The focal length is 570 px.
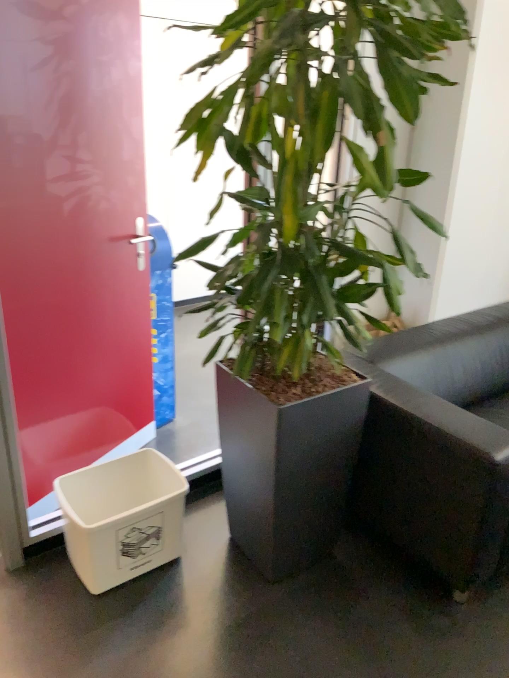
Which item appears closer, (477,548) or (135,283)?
(477,548)

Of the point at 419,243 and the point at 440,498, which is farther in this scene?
the point at 419,243

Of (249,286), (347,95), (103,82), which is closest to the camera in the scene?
(347,95)

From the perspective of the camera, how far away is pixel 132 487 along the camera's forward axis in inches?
86.7

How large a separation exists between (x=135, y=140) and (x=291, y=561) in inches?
69.5

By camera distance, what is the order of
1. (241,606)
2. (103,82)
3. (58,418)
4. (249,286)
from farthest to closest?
1. (58,418)
2. (103,82)
3. (241,606)
4. (249,286)

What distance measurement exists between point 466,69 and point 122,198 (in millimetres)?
1529

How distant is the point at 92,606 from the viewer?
189 cm

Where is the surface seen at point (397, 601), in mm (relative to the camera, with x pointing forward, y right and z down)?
(1954, 498, 931)

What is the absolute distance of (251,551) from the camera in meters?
2.02

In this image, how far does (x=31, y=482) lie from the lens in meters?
2.16

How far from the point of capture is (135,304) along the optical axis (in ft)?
8.64

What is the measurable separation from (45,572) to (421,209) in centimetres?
216

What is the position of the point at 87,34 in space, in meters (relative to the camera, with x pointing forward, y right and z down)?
(2.02, -0.59, -1.06)

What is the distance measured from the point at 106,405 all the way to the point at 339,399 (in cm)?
118

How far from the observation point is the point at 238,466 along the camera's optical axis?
1969mm

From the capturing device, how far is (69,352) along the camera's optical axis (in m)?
2.27

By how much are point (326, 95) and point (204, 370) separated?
2.35 meters

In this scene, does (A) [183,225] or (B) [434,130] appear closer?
(B) [434,130]

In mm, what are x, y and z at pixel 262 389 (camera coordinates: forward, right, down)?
(1808, 29, 185)

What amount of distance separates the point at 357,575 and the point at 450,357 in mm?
1011

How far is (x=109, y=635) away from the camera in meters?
1.79

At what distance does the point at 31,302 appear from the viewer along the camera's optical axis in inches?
80.4
